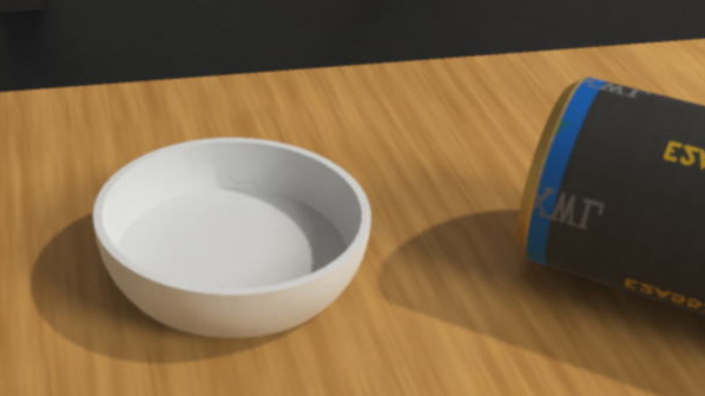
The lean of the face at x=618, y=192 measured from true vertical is 29°.
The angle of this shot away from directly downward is 57°.
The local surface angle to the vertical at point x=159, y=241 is 90°.
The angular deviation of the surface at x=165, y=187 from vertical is 19°.
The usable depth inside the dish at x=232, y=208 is 1.8 centimetres.
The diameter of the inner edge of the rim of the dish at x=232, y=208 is 8.9 centimetres.
